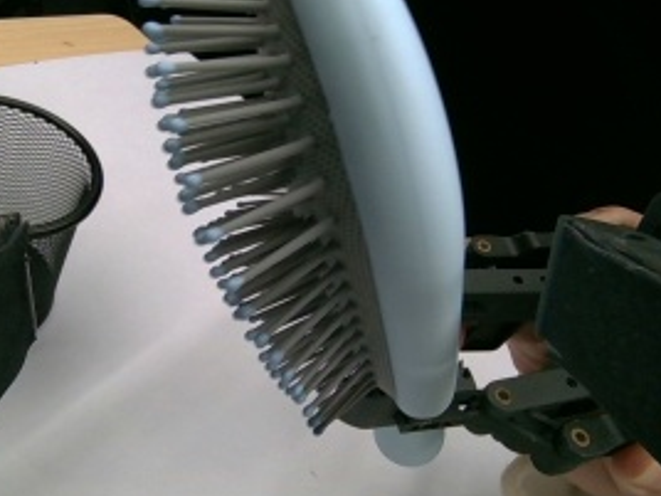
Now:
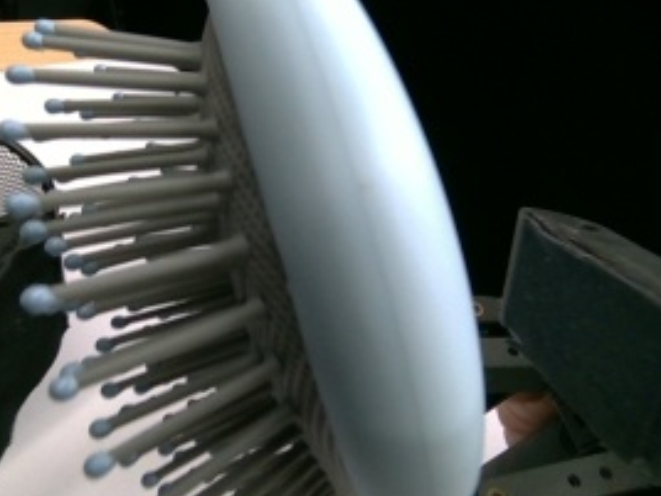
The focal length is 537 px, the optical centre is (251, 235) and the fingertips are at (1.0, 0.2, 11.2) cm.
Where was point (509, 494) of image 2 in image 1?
[513, 392]
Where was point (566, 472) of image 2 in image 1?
[564, 376]
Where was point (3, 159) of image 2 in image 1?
[51, 135]
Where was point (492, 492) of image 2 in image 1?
[498, 390]
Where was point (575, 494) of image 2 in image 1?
[571, 393]
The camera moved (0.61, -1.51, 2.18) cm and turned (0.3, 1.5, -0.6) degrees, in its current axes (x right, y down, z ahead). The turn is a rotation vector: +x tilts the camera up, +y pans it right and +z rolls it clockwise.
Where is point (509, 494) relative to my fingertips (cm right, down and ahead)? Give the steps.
Match in image 1: (513, 392)
Lens distortion: small
Corrected for the turn = (513, 392) rotated by (-0.3, -1.5, 0.6) degrees = (495, 396)
Parallax in y = 396 − 494 = -98 px
Pixels from centre = 396 − 235 = 161 px
Depth = (focal length × move down − pixels from centre × move ahead) ÷ parallax = (537 × (-1.51) − 161 × 2.18) ÷ (-98) = (-810.87 − 350.98) ÷ (-98) = -1161.85 ÷ (-98) = 11.9 cm
Right of the camera = (x − centre x) × depth ÷ focal length = (509 − 251) × 11.9 ÷ 537 = 5.7 cm
Down from the camera = (y − centre y) × depth ÷ focal length = (494 − 235) × 11.9 ÷ 537 = 5.7 cm
From the fingertips = (right, down, depth) − fingertips = (5.7, 5.7, 11.9) − (1.0, 0.2, 11.2) = (4.7, 5.5, 0.7) cm
Between the fingers? no
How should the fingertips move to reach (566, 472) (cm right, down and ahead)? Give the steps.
Match in image 1: (564, 376)
Lens distortion: small
Corrected for the turn = (564, 376) rotated by (-0.3, -1.5, 0.6) degrees = (544, 380)
Parallax in y = 380 − 472 = -92 px
Pixels from centre = 380 − 235 = 145 px
Depth = (focal length × move down − pixels from centre × move ahead) ÷ parallax = (537 × (-1.51) − 145 × 2.18) ÷ (-92) = (-810.87 − 316.1) ÷ (-92) = -1126.97 ÷ (-92) = 12.2 cm
Right of the camera = (x − centre x) × depth ÷ focal length = (566 − 251) × 12.2 ÷ 537 = 7.2 cm
Down from the camera = (y − centre y) × depth ÷ focal length = (472 − 235) × 12.2 ÷ 537 = 5.4 cm
From the fingertips = (right, down, depth) − fingertips = (7.2, 5.4, 12.2) − (1.0, 0.2, 11.2) = (6.2, 5.2, 1.0) cm
Between the fingers? no
